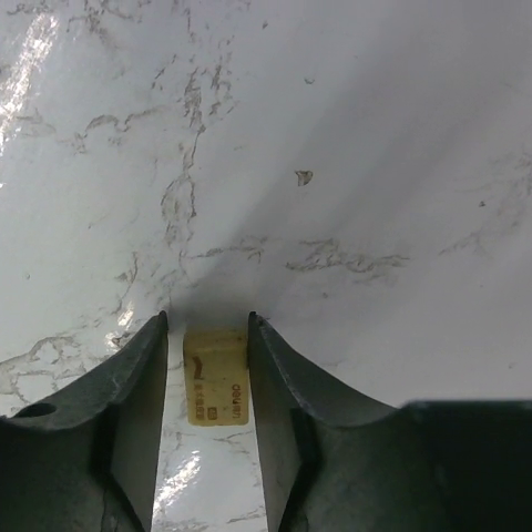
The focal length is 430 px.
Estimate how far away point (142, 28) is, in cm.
11.9
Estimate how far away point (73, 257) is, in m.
0.143
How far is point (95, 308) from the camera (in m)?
0.150
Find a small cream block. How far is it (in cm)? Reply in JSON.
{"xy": [215, 377], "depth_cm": 14.7}
